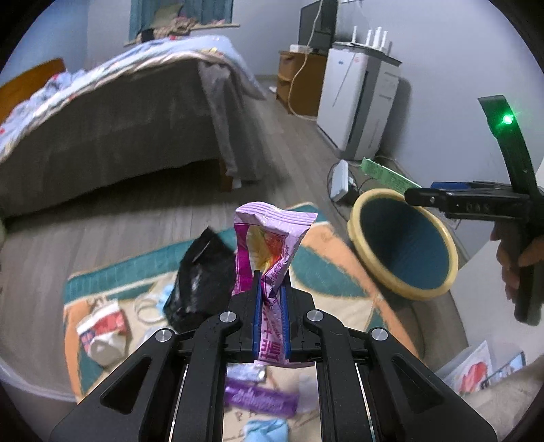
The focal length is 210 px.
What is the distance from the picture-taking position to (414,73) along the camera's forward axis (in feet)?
2.03

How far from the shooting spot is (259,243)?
117 mm

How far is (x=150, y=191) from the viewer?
0.73m

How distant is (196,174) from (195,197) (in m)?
0.15

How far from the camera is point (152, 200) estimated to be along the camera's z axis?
0.70 m

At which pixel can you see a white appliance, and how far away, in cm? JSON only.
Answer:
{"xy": [360, 105], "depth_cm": 78.2}

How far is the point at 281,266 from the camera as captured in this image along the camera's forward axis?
10.0 cm

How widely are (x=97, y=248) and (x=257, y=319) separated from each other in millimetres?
757

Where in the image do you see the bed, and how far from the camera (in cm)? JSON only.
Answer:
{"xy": [112, 112], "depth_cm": 44.2}

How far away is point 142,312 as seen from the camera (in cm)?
23.6

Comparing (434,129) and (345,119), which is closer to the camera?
(434,129)

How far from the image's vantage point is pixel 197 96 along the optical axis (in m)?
0.49

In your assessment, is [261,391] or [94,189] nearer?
[261,391]

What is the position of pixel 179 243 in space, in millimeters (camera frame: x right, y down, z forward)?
(-149, 31, 311)

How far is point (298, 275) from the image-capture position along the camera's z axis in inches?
11.72

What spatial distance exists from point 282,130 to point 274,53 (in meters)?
2.07

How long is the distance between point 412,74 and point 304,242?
1008 millimetres

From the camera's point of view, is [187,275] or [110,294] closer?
[187,275]

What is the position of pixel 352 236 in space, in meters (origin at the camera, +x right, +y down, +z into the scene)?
(0.131, 0.020, 0.326)
